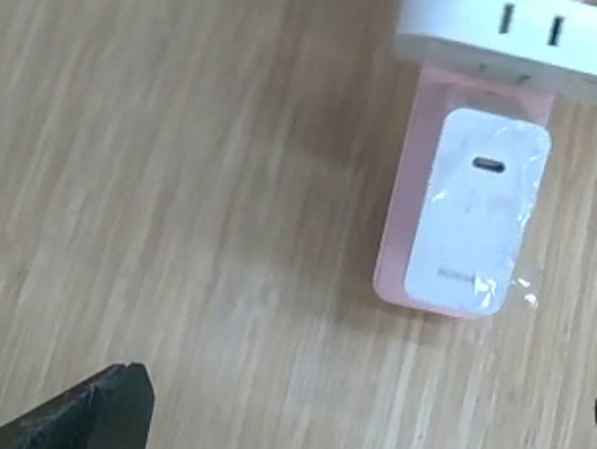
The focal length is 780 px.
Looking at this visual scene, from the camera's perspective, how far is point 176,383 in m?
0.275

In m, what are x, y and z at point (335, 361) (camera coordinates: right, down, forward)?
(0.014, 0.051, 0.285)

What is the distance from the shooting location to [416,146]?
21.6 cm

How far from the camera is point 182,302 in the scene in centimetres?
28.3

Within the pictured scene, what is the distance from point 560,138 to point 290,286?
0.133 meters

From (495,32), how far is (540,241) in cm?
14.3

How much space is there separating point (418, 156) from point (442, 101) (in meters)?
0.016

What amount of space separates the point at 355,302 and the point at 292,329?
0.026 meters

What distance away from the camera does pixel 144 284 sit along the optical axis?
282 millimetres

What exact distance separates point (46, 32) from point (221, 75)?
64 millimetres

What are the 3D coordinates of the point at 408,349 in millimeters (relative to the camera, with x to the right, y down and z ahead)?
(42, 48, 290)

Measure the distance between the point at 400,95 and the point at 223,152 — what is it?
0.076 meters

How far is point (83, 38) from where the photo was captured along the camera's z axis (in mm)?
302

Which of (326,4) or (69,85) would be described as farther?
(326,4)

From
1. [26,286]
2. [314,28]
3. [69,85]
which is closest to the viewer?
[26,286]

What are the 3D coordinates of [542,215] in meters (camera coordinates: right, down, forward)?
(0.101, -0.004, 0.313)

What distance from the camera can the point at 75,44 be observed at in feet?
0.987

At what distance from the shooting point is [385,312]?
292 mm

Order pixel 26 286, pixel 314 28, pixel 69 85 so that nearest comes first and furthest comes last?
pixel 26 286 → pixel 69 85 → pixel 314 28

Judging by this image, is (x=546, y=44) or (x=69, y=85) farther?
(x=69, y=85)

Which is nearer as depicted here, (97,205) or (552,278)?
(97,205)

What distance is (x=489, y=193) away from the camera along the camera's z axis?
0.200 meters

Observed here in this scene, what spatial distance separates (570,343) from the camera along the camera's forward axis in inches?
11.84
